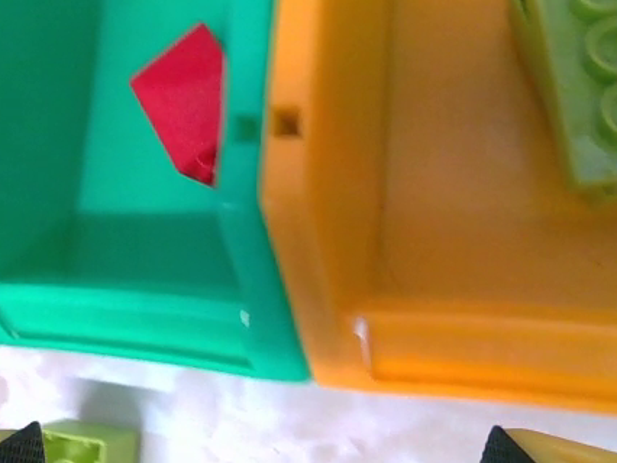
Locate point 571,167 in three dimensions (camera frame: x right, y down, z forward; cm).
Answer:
(6.1, -1.5, 13.8)

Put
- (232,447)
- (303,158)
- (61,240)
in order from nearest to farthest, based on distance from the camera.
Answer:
(303,158)
(232,447)
(61,240)

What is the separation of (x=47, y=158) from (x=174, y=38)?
67mm

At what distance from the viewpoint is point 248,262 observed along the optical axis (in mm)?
125

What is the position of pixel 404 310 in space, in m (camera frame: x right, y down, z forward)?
(0.022, 0.019, 0.136)

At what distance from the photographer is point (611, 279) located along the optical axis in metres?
0.162

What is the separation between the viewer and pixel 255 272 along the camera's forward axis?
127 millimetres

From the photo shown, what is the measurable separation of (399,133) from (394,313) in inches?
2.87

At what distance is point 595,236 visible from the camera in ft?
0.541

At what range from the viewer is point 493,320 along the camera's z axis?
0.420ft

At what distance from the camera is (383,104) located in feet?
0.590

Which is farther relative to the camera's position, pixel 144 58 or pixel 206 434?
pixel 144 58

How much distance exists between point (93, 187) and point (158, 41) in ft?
0.207

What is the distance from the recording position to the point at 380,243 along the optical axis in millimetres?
180

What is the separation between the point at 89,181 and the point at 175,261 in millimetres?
52

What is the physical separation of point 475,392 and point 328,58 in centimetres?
8.5

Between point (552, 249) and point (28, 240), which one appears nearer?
point (552, 249)

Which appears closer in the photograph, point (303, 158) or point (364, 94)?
point (303, 158)

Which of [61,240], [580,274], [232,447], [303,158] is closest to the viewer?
[303,158]

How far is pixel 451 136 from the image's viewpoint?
0.594ft

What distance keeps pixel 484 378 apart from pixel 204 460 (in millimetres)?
105

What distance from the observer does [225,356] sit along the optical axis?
158mm

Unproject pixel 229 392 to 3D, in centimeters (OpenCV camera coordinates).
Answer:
(-2.7, 5.6, 19.4)
